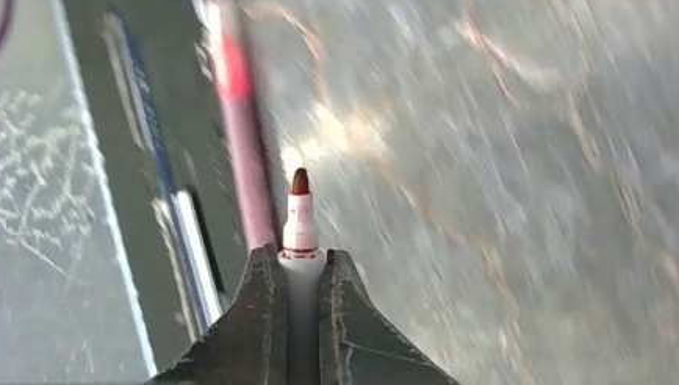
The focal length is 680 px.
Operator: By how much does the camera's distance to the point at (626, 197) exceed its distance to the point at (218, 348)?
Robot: 84 mm
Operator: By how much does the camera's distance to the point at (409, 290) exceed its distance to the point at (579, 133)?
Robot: 48 mm
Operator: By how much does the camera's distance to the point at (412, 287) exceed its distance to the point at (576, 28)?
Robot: 50 mm
